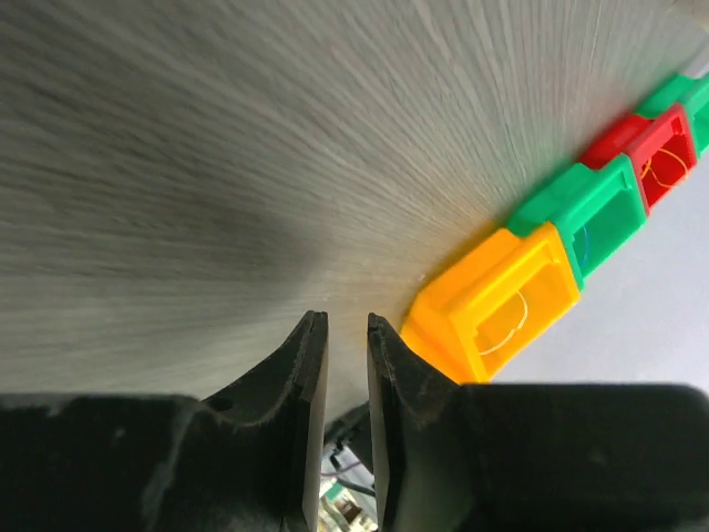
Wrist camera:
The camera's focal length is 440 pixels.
> how far apart point <24, 338> and point <69, 314>
Measure in cm.
0.8
> What's the camera's distance to point <593, 313>? Measure in cm.
73.3
> Tell me by how much point <500, 310> is farther from the camera than point <24, 338>. Measure in cm.
31.6
> Give an estimate of the distance between point <316, 231> and point <406, 375>. Measure in cm.
5.8
> Report the depth value at point <406, 375>. Measure in cm.
9.0
> How far off is point <672, 180> from whoever took this picture? Measure in cm.
45.7
> quick q: point <69, 314> farther from cam than point <316, 231>? Yes or no?
No.
